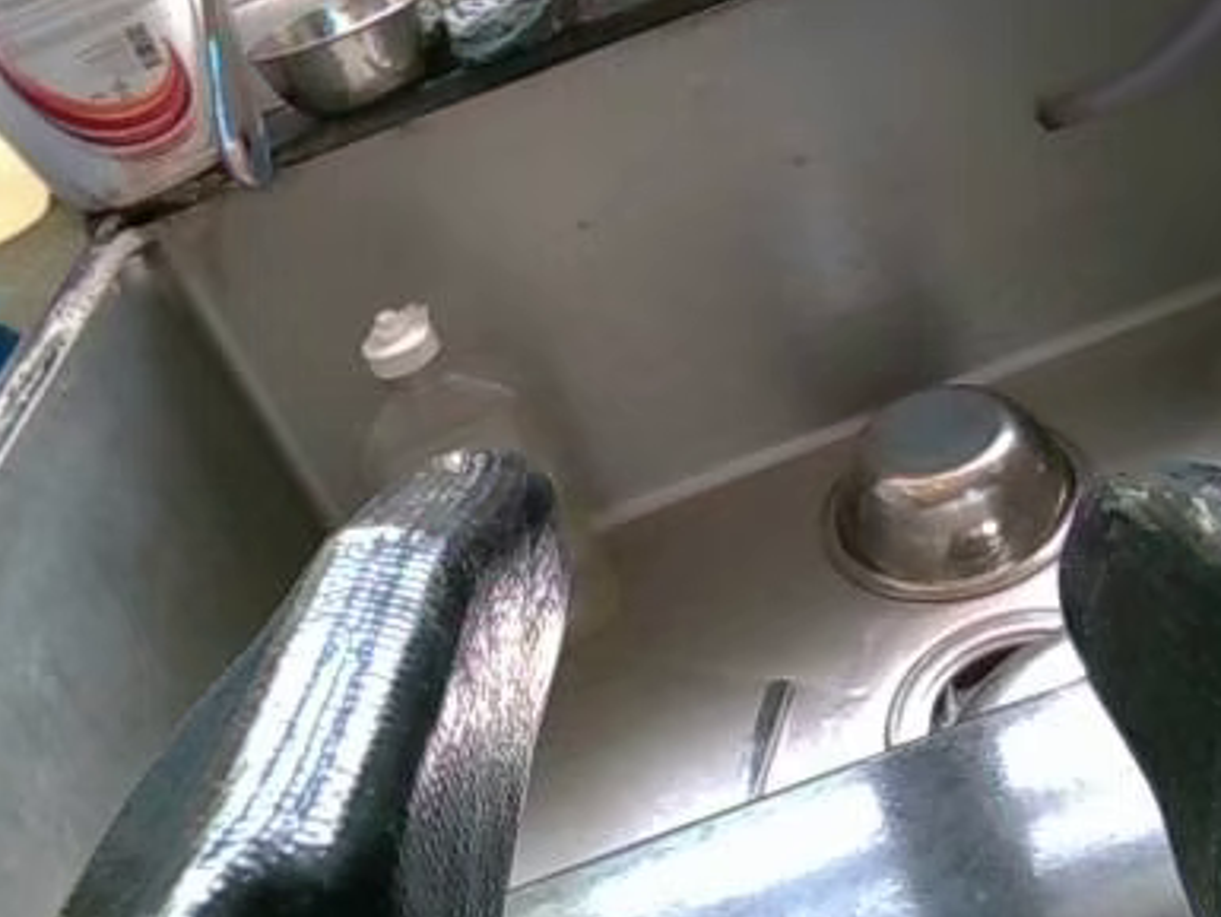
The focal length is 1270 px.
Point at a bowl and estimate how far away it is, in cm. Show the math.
Position in the image: (953, 487)
Endpoints: (905, 598), (1001, 394)
Apparent size = sqrt((1001 - 905)^2 + (598 - 394)^2) = 225 px
Real size: about 10.2 cm
Depth = focal length * real size / apparent size = 1270 * 10.2 / 225 = 57.6 cm
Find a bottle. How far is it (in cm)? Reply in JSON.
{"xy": [436, 414], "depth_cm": 51.5}
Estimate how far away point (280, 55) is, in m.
0.517
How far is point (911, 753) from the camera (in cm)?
15.2
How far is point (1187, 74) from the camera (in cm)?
58.3
